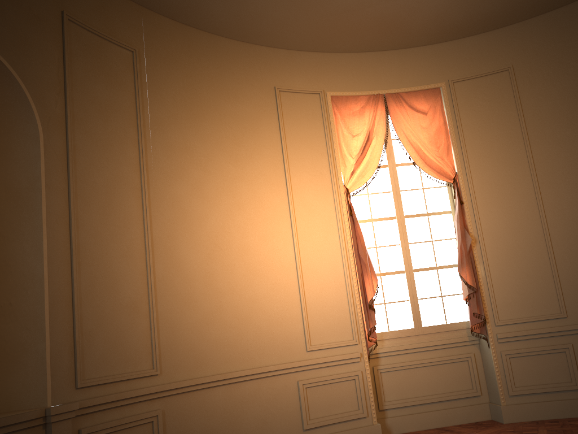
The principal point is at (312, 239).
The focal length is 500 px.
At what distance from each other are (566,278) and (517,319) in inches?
25.4

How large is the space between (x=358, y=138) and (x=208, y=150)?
1765 mm

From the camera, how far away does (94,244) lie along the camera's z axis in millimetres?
3693

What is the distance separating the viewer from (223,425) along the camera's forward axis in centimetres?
426

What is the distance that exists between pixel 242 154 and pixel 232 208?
0.59 metres

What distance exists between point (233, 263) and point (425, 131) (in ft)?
8.87

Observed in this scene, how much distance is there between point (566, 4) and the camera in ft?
17.8

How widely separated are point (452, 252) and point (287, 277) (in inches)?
78.0

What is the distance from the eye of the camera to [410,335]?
544 cm

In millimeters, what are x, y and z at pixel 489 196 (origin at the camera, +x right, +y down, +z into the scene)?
(1939, -473, 5484)

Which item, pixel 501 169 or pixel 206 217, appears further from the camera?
pixel 501 169

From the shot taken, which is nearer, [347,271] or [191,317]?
[191,317]

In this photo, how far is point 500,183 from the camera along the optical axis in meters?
5.47

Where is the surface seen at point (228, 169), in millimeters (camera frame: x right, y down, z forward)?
(-814, -687, 4897)

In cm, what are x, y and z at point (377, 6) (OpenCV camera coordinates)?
(66, -235, 505)

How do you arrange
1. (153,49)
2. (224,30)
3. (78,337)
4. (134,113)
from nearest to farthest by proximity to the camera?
(78,337), (134,113), (153,49), (224,30)

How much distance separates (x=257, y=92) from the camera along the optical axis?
530 centimetres

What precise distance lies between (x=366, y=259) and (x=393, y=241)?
0.62m

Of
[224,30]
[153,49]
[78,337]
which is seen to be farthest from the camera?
[224,30]

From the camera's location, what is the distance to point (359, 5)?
5.01m

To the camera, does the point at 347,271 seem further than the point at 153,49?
Yes

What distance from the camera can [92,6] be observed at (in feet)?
13.6

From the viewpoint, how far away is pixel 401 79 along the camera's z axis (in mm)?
5820
